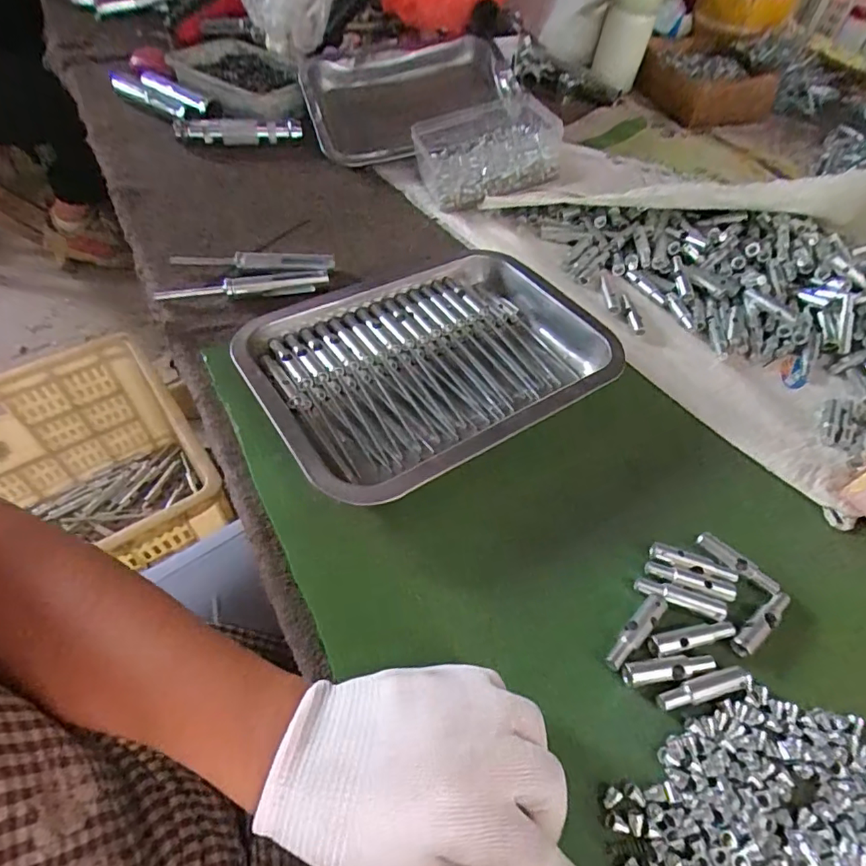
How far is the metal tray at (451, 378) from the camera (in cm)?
39.4
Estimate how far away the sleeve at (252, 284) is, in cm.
45.6
